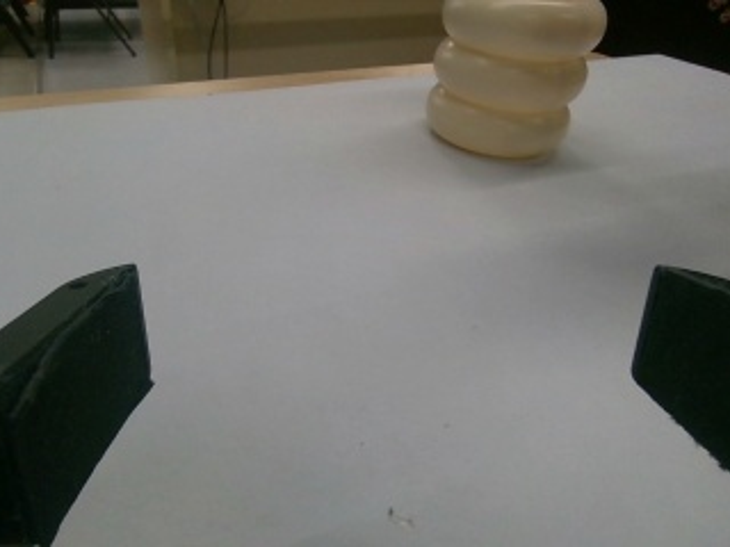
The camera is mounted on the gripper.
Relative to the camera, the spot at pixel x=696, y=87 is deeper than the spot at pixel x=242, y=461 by 39.5 cm.
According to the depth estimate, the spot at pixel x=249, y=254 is 23.5 cm from the camera.
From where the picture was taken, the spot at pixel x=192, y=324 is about 19.4 cm away.
